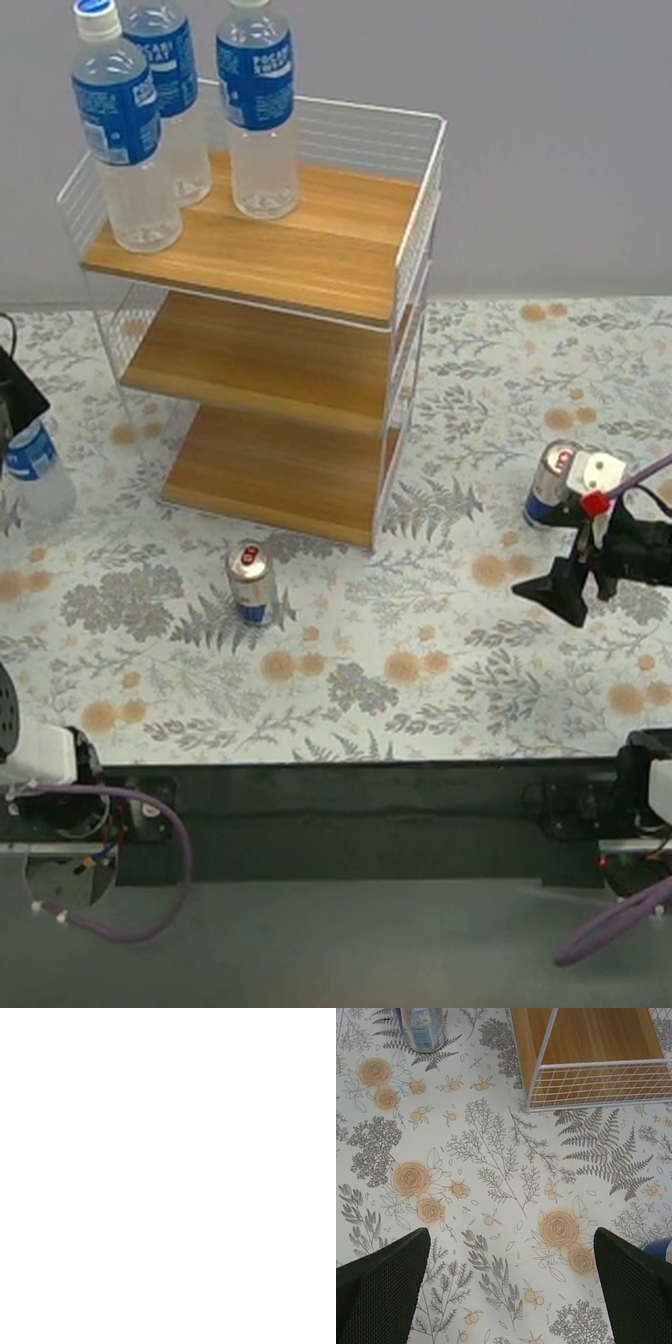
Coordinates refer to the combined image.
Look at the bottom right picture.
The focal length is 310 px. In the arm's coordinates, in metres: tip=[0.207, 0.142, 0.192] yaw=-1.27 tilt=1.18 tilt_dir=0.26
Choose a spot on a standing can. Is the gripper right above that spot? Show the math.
Standing can: pixel (421, 1023)
Where the gripper would land: (497, 1264)
Gap right in the image ≈ -0.090 m
Gap up in the image ≈ 0.255 m
Image right, in the arm's axes = (cos(yaw), sin(yaw)) = (cos(-1.27), sin(-1.27)) = (0.296, -0.955)
Image up, in the arm's axes = (-sin(yaw), cos(yaw)) = (0.955, 0.296)
Move = gap right · image right + gap up · image up = -0.090 · (0.296, -0.955) + 0.255 · (0.955, 0.296) = (0.217, 0.161) m
Goal = tip + move = (0.207, 0.142) + (0.217, 0.161) = (0.424, 0.303) m
Length of the move = √(0.217² + 0.161²) = 0.270 m
Lined up (within 0.02 m)? 0.270 ≥ 0.02, so no
